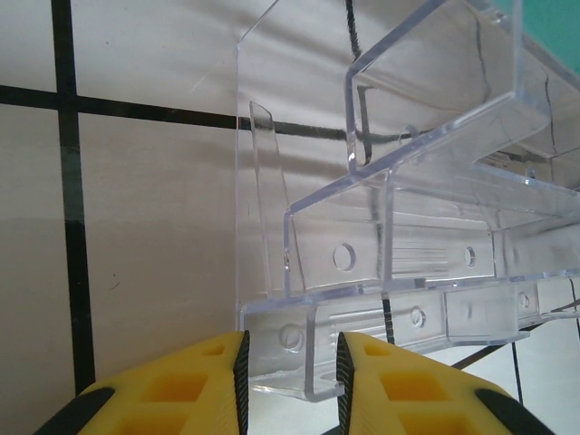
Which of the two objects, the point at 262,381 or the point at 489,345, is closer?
the point at 262,381

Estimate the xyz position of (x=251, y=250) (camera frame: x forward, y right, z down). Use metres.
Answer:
(0.106, -0.011, 0.009)

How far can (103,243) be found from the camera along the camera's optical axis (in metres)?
0.08

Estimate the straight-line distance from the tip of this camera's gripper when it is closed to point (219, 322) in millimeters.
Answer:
21

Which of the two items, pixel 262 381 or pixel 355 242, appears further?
pixel 355 242

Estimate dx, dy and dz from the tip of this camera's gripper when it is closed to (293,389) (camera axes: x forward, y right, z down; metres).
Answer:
(0.013, 0.000, 0.016)

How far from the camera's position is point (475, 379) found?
0.217ft

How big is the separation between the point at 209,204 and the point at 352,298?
0.06m

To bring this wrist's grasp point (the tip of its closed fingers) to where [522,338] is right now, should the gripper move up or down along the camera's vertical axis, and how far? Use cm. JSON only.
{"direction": "down", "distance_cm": 3.3}

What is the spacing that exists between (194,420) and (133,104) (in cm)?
7.4

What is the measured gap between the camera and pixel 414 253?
0.465 feet

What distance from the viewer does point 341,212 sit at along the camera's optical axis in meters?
0.13

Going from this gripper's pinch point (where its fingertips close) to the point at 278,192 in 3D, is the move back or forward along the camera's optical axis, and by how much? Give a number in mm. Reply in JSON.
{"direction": "forward", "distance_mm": 19}

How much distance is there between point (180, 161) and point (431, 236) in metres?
0.10

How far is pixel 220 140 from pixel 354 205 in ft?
0.18

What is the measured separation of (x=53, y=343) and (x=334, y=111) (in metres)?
0.11

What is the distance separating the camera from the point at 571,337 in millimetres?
240

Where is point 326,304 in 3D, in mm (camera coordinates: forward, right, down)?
(117, 13, 28)

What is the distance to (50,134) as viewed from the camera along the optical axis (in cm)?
7.9

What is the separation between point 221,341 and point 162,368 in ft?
0.05

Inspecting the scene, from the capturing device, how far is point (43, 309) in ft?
0.25

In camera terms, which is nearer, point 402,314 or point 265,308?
point 265,308

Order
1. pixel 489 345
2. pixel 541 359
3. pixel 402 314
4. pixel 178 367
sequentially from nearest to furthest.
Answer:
1. pixel 178 367
2. pixel 402 314
3. pixel 489 345
4. pixel 541 359

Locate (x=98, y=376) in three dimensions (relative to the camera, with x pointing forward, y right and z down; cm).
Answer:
(8.0, -4.3, 3.5)

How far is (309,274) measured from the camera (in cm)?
11.6

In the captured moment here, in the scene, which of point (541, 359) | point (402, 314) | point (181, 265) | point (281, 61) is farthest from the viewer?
point (541, 359)

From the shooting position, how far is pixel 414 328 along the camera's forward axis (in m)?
0.14
